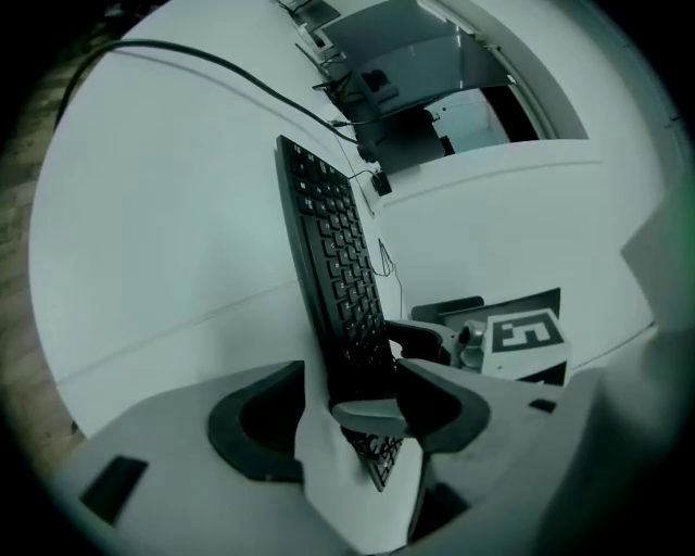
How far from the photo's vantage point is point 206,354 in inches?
2.42

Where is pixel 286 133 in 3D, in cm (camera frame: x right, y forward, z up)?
(-7.6, 15.3, 17.6)

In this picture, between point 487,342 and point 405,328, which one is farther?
point 405,328

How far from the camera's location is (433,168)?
467 mm

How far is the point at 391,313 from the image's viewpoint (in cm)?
37.4

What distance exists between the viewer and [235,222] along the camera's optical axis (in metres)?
0.091

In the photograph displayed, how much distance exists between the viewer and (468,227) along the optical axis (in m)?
0.488

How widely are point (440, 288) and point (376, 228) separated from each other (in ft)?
1.175

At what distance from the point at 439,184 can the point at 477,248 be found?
0.263 meters

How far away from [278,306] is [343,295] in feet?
0.202

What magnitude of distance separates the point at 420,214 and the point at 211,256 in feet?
2.013

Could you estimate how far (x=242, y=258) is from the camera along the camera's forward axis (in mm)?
92

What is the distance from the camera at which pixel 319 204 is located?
0.148m

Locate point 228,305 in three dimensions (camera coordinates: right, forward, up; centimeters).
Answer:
(-6.7, 7.9, -1.6)

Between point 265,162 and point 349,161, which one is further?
point 349,161

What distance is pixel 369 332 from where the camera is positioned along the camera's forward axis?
0.179 metres

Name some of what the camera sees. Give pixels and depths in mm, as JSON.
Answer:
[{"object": "keyboard", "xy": [335, 272], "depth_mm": 147}]

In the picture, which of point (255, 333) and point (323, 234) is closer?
point (255, 333)
